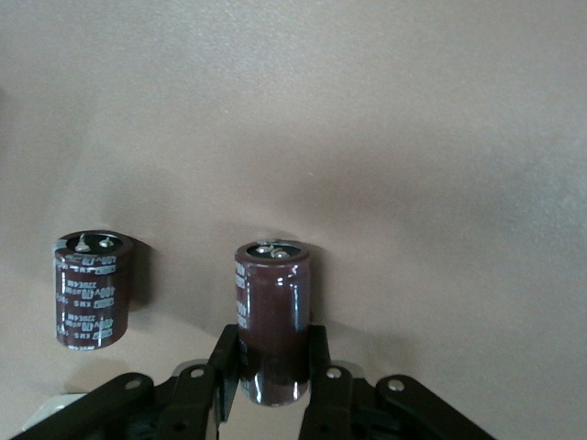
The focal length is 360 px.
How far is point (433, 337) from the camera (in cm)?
15.6
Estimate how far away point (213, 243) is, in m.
0.159
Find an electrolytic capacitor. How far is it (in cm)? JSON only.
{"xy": [272, 302], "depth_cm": 13.2}
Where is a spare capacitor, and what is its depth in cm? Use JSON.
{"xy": [90, 291], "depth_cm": 14.5}
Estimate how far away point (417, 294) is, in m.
0.150
